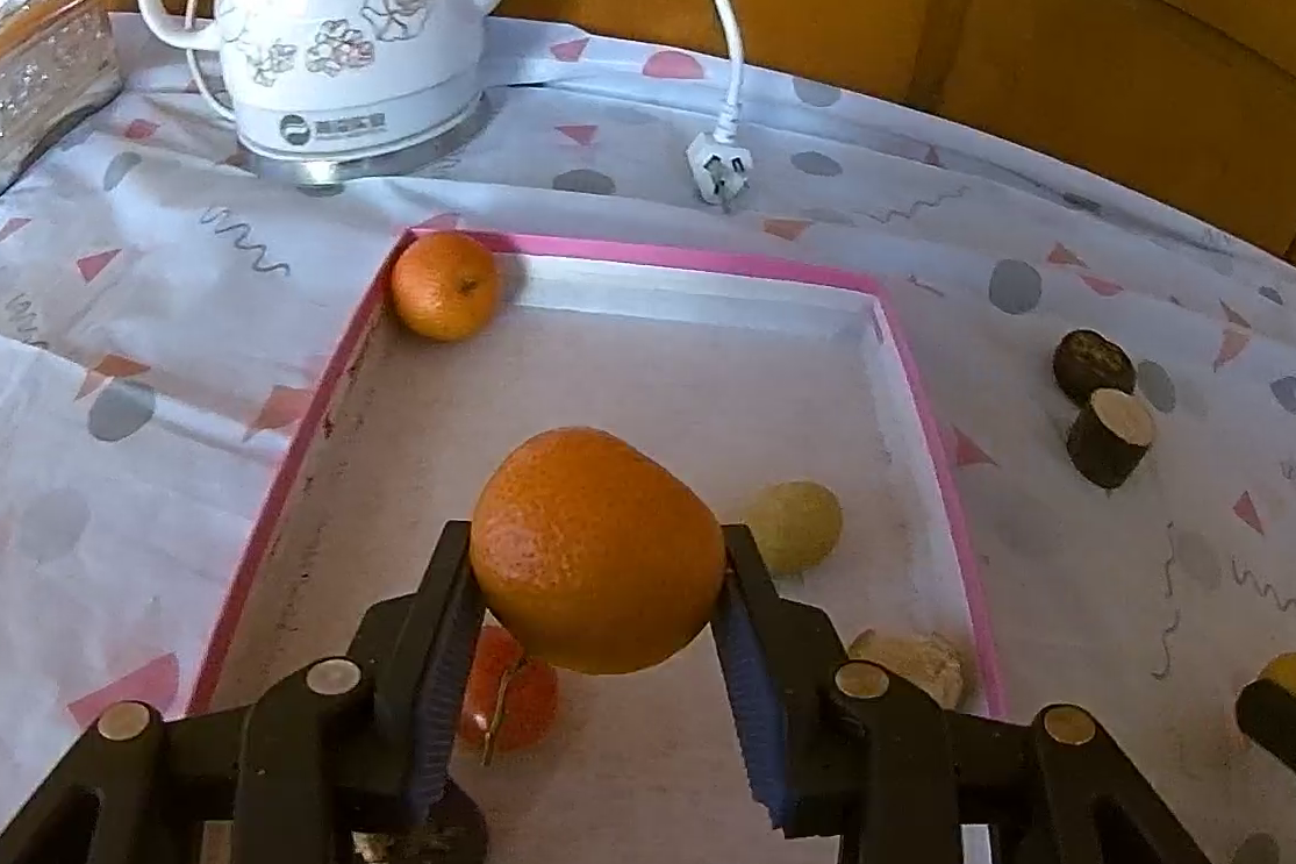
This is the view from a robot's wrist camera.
- If x increases rightward in the image, is the image x of the white floral kettle minus the image x of the yellow-green fruit near (794, 526) negative or positive?
- negative
- Were both items moved onto the same ray from the camera without changing their distances, which would be the occluder, the red-orange fruit near (515, 702) or the small orange near (445, 284)?
- the red-orange fruit
- If you ran np.fliplr on the photo, which side would the white floral kettle appear on, right or left?
- right
- Which way, leftward or rightward in the camera's view, must the small orange near (445, 284) be slid to knock into the yellow-green fruit near (794, 526)?
- rightward
